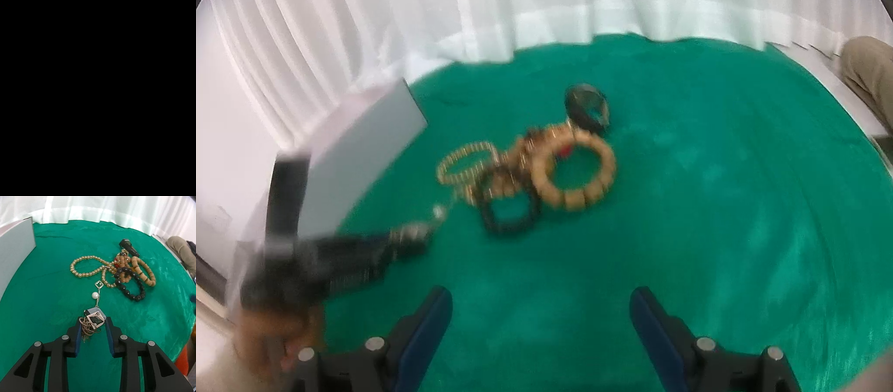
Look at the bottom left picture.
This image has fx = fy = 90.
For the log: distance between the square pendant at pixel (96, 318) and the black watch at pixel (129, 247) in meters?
0.231 meters.
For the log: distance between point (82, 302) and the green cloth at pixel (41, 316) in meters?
0.070 meters.
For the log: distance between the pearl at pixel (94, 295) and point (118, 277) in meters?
0.060 meters.
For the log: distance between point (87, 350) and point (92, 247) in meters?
0.242 meters.
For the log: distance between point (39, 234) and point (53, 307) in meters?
0.309 meters.
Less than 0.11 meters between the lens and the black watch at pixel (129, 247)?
No.
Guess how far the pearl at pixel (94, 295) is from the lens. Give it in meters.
0.154 meters.
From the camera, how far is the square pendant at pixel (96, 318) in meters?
0.116 meters.
